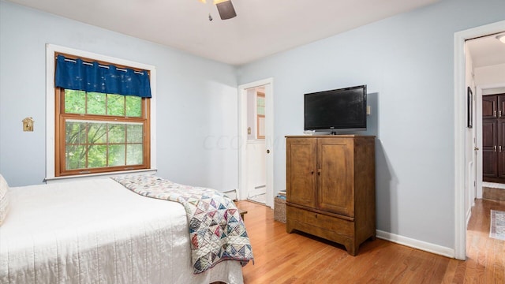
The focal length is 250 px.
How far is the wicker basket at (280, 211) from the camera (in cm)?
346.1
